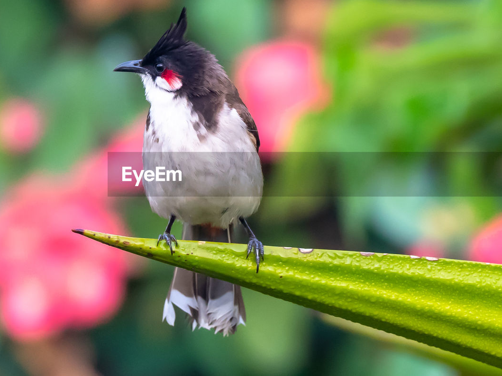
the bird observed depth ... 50.2 cm
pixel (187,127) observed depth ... 51.1 cm
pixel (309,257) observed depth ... 40.3 cm
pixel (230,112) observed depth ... 53.6 cm
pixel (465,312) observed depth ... 41.6 cm
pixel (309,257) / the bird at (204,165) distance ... 11.5 cm
